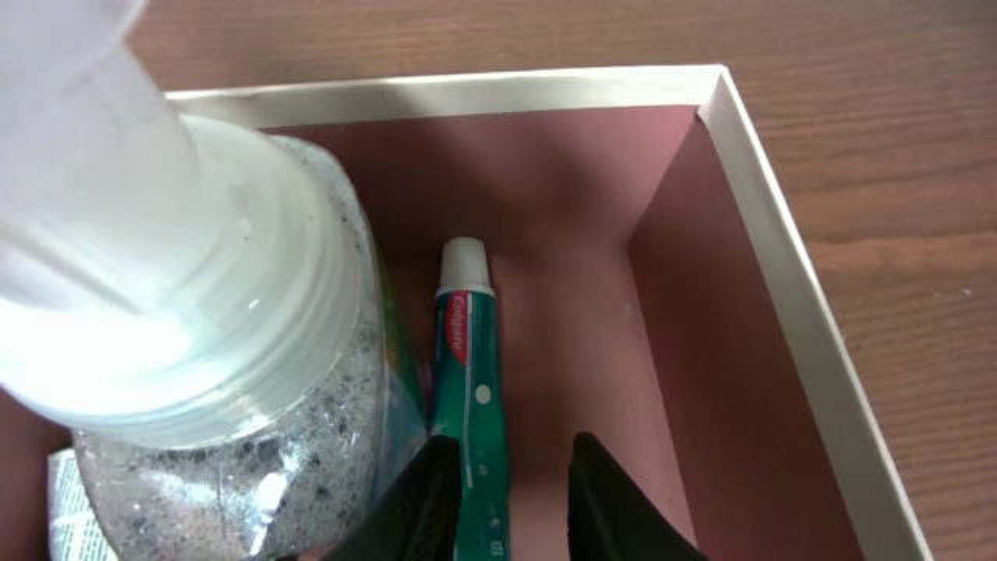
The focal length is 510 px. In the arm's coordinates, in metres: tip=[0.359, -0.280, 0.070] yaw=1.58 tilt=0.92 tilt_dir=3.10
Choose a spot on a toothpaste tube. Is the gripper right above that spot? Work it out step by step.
Toothpaste tube: pixel (469, 418)
Going straight down, the gripper lands at: (484, 486)
Offset right in the image: about -0.006 m
Offset up in the image: about 0.019 m
Image right, in the arm's axes = (cos(yaw), sin(yaw)) = (cos(1.58), sin(1.58)) = (-0.009, 1.000)
Image up, in the arm's axes = (-sin(yaw), cos(yaw)) = (-1.000, -0.009)
Move = offset right * image right + offset up * image up = -0.006 * (-0.009, 1.000) + 0.019 * (-1.000, -0.009) = (-0.019, -0.006) m
Goal = tip + move = (0.359, -0.280) + (-0.019, -0.006) = (0.340, -0.286) m
Length of the move = sqrt((-0.019)^2 + (-0.006)^2) = 0.01992 m
Lined up (within 0.02 m)? 0.01992 < 0.02, so yes
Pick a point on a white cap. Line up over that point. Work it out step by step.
White cap: pixel (465, 262)
Going straight down, the gripper lands at: (484, 486)
Offset right in the image: about -0.009 m
Offset up in the image: about 0.073 m
Image right, in the arm's axes = (cos(yaw), sin(yaw)) = (cos(1.58), sin(1.58)) = (-0.009, 1.000)
Image up, in the arm's axes = (-sin(yaw), cos(yaw)) = (-1.000, -0.009)
Move = offset right * image right + offset up * image up = -0.009 * (-0.009, 1.000) + 0.073 * (-1.000, -0.009) = (-0.073, -0.010) m
Goal = tip + move = (0.359, -0.280) + (-0.073, -0.010) = (0.286, -0.290) m
Length of the move = sqrt((-0.073)^2 + (-0.010)^2) = 0.074 m
Lined up already (within 0.02 m)? 0.074 >= 0.02, so no
